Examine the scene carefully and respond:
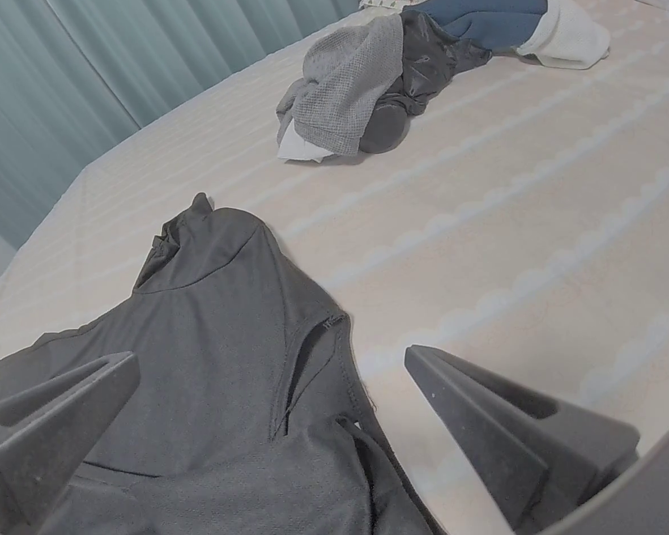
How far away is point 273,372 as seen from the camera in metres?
0.207

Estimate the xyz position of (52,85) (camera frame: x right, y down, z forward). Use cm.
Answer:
(-142.8, -89.7, 85.8)

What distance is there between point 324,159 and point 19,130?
77.27 inches

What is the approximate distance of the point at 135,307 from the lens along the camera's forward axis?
11.32 inches

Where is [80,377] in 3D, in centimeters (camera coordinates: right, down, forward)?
(-6.6, 3.4, 6.0)

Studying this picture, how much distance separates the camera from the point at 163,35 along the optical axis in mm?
922

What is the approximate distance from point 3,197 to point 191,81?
66.19 inches

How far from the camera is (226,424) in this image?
0.192m

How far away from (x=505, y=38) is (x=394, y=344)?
42.8 cm

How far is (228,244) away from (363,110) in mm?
201

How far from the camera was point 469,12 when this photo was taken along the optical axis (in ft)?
1.029

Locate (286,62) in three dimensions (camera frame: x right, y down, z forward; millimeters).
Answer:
(-123, -621, 750)

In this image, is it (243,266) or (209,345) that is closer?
(209,345)

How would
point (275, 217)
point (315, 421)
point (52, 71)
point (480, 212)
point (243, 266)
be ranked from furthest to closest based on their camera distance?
1. point (52, 71)
2. point (275, 217)
3. point (243, 266)
4. point (480, 212)
5. point (315, 421)

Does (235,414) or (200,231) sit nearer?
(235,414)

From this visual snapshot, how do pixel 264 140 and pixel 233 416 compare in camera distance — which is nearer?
pixel 233 416

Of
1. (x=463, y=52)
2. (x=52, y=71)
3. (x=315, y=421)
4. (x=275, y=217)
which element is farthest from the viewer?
(x=52, y=71)

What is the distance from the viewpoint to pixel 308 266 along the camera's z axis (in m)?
0.259

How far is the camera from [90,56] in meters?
0.847

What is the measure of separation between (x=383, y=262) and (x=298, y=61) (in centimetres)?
74.2

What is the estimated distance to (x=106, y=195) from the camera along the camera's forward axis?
1.971 ft

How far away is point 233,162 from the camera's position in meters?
0.429

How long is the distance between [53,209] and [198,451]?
1253 mm
